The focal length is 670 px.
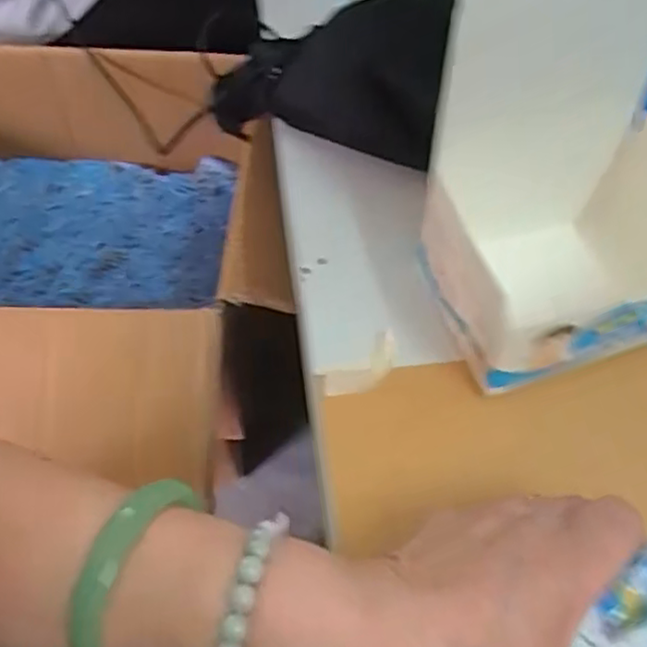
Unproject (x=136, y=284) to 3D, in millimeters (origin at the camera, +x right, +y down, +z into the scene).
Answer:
(-214, -46, 769)

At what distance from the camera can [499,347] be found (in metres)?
0.349

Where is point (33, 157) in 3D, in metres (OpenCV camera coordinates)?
(-0.374, -0.215, 0.859)

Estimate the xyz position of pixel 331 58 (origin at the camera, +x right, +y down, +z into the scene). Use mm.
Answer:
(5, -184, 454)

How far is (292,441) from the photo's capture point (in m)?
0.598

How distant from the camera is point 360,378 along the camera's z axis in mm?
389

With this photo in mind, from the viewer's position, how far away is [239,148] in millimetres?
822

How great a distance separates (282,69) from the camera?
0.478 metres

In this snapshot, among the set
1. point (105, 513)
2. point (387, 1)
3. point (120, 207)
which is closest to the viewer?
point (105, 513)

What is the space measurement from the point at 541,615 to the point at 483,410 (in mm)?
149

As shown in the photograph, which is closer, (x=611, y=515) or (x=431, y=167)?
(x=611, y=515)

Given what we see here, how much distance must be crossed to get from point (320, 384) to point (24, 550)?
17.9cm

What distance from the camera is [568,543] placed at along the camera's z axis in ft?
0.874

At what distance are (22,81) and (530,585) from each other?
2.499 feet

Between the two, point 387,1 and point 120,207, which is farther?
point 120,207

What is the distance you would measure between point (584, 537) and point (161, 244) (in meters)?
0.626

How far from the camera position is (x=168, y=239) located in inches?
31.19

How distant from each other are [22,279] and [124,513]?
22.89 inches

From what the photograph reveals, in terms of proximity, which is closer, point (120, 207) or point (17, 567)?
point (17, 567)

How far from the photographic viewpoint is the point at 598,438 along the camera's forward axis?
37.6 centimetres

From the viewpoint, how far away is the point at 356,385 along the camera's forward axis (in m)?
0.388

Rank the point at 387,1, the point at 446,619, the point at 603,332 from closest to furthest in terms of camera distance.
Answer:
the point at 446,619 → the point at 603,332 → the point at 387,1

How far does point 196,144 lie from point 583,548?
0.677 metres
